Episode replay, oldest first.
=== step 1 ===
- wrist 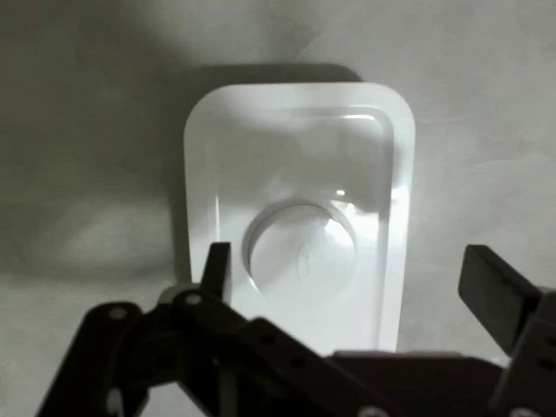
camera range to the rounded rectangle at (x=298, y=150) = 21.8 cm.
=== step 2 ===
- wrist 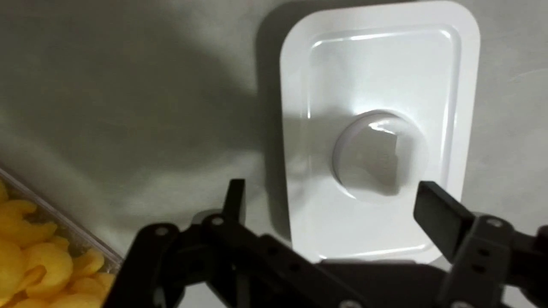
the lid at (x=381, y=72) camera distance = 18.8 cm.
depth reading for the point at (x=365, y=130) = 19.5 cm.
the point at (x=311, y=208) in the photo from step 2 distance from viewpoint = 22.5 cm.
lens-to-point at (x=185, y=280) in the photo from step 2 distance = 11.3 cm.
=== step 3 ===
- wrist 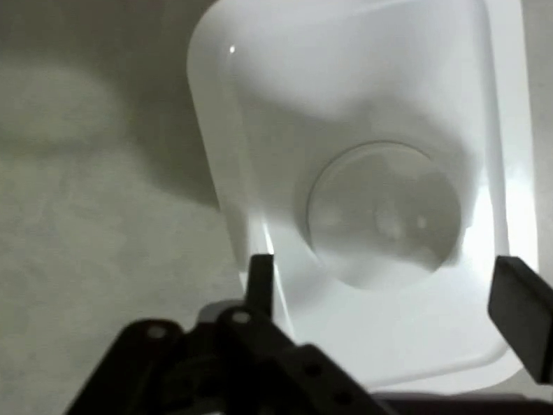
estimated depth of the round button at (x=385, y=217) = 17.2 cm.
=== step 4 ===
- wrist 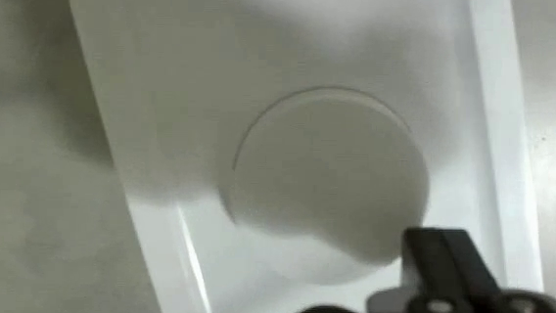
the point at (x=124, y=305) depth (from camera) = 38.1 cm.
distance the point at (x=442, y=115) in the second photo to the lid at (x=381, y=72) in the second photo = 5.1 cm.
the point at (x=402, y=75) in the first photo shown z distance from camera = 22.0 cm.
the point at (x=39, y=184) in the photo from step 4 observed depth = 36.4 cm.
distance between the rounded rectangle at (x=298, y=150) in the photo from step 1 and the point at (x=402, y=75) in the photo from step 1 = 6.6 cm.
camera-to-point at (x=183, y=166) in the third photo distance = 34.0 cm.
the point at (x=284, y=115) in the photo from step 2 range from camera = 18.9 cm.
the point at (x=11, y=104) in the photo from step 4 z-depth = 35.3 cm.
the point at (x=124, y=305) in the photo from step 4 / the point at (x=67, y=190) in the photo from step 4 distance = 6.8 cm.
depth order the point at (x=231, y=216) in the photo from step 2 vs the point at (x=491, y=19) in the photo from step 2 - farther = The point at (x=491, y=19) in the photo from step 2.
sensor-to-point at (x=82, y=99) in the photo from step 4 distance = 35.2 cm.
